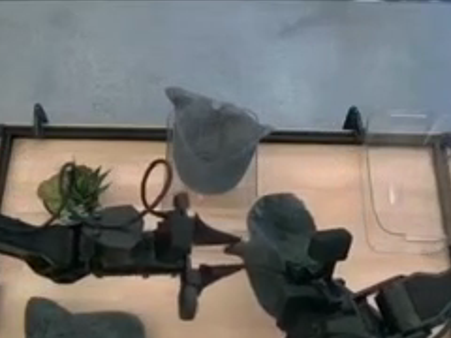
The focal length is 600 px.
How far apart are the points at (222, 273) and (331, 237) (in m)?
0.161
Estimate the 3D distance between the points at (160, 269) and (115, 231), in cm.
11.2
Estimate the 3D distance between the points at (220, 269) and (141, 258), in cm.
11.3
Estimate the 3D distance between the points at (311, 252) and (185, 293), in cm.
17.9
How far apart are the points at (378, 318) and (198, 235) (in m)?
0.278
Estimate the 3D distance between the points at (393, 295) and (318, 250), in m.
0.126
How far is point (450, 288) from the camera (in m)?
0.694
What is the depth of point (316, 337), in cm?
71.5
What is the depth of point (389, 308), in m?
0.712
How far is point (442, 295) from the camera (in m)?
0.693
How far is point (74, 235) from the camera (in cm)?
82.5
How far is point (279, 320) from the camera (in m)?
0.798
